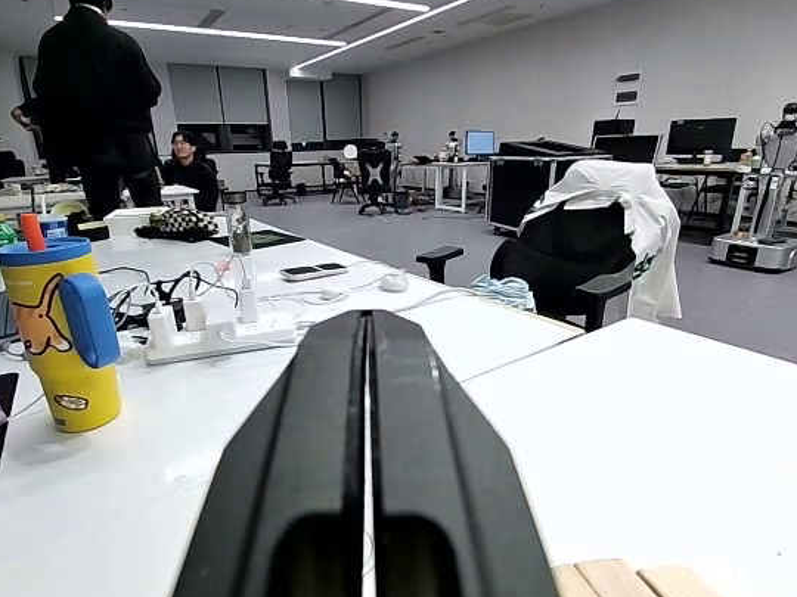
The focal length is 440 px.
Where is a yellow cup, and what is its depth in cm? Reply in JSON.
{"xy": [53, 289], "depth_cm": 45.7}
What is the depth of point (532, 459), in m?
0.427
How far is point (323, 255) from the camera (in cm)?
123.9
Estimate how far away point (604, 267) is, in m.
1.653
